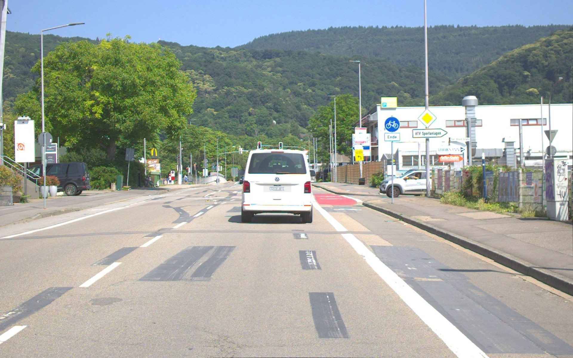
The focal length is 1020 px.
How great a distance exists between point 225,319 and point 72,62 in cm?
7035

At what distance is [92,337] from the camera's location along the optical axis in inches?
365

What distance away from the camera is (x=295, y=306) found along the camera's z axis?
11.3 meters

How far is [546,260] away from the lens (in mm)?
15391

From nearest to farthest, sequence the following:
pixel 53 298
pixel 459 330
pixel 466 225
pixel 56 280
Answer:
pixel 459 330, pixel 53 298, pixel 56 280, pixel 466 225

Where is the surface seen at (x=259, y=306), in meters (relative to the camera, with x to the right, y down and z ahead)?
(-0.28, 1.46, 11.42)

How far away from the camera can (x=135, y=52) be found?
74932mm

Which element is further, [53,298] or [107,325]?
[53,298]

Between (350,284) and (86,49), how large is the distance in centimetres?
6491

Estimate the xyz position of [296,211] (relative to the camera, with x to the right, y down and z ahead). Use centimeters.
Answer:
(31, 92, 2615)

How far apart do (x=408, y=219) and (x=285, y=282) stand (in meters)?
16.1

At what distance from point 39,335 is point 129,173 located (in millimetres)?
65820

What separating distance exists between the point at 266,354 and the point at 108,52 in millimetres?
69565

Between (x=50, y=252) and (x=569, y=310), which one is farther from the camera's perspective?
(x=50, y=252)

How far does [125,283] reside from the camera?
13491 millimetres

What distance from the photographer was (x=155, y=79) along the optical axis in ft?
244

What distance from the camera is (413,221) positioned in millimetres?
28219

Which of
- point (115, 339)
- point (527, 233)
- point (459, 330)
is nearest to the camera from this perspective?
point (115, 339)

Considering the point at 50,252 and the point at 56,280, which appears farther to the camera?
the point at 50,252

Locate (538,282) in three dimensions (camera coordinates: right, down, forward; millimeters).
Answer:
(3478, 1453, 14007)

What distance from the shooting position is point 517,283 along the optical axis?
13.8 meters

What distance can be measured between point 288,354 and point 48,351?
199cm

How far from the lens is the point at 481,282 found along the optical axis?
13.8 meters
